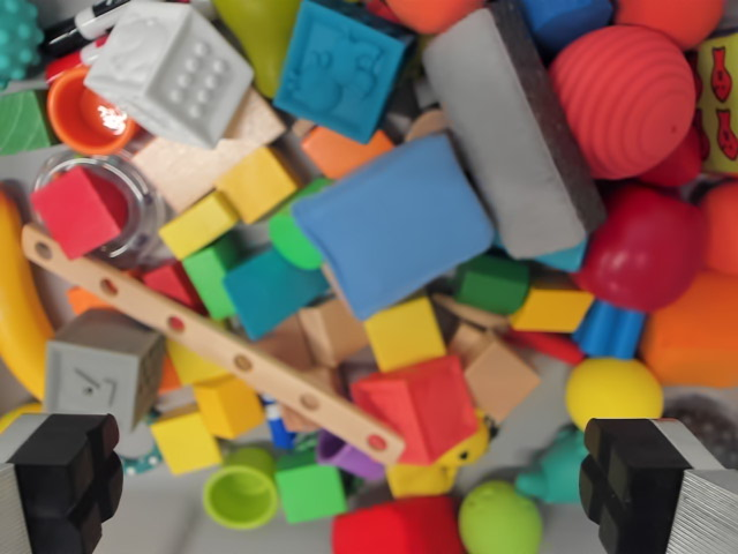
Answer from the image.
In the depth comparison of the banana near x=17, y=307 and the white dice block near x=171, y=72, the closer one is the white dice block.
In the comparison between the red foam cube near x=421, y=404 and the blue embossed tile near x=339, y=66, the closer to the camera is the blue embossed tile.
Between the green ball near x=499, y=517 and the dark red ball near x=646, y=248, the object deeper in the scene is the green ball.
